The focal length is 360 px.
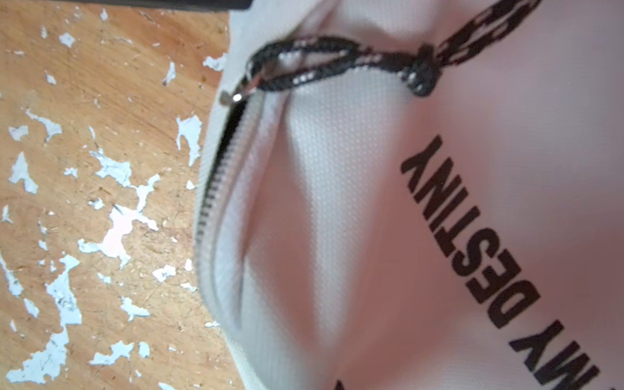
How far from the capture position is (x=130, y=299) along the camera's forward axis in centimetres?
16.4

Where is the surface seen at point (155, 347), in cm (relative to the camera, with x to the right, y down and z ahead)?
(-7.1, 6.4, 16.6)

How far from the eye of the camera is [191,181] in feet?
0.501

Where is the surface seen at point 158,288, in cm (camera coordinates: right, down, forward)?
(-6.8, 3.9, 16.1)

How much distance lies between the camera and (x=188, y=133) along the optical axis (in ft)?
0.492

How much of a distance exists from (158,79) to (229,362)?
117 millimetres

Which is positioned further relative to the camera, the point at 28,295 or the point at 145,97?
the point at 28,295

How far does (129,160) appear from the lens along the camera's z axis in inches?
6.10

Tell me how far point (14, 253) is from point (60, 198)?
0.117ft

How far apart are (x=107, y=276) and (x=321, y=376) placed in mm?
122

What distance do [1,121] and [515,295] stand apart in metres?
0.223

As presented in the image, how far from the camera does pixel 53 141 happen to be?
0.158 metres

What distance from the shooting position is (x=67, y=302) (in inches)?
6.63

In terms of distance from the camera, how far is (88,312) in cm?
16.8

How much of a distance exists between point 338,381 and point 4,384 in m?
0.185

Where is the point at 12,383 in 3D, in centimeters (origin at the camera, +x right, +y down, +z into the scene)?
(-14.5, 8.6, 17.9)

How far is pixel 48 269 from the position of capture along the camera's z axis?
167mm

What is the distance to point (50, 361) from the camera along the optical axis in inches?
6.85

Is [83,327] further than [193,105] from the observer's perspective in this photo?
Yes

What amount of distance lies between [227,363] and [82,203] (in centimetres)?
9.2
